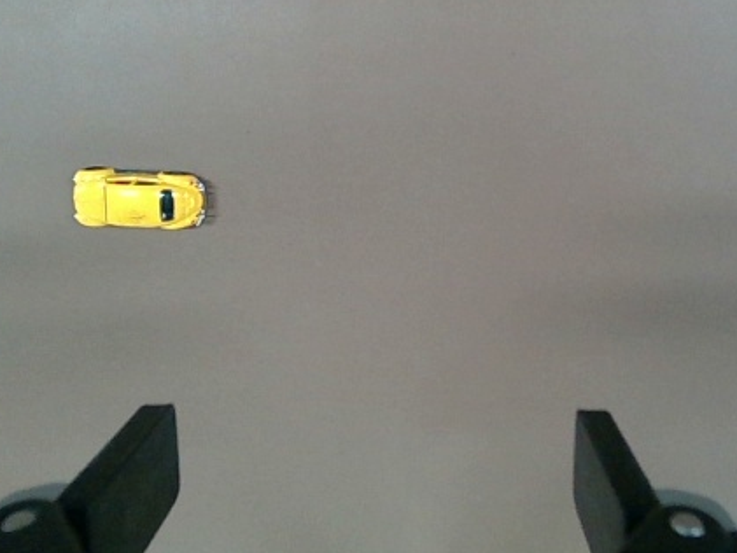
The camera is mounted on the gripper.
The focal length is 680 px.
- Do you know how wide the yellow beetle car is, in inches? Just the number.
= 1.9
- depth from camera for the yellow beetle car
(in inches) Just the number.
= 21.1
- How long is the yellow beetle car in actual size, in inches? Just the number.
= 4.2
